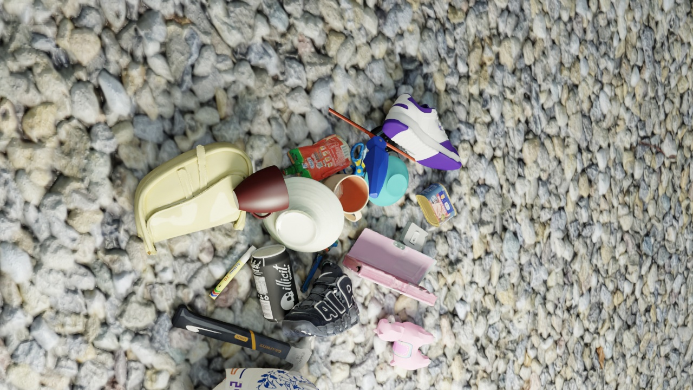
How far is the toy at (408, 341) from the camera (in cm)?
121.3
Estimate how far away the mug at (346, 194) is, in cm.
107.6
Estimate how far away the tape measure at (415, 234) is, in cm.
122.2
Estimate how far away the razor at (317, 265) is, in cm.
111.0
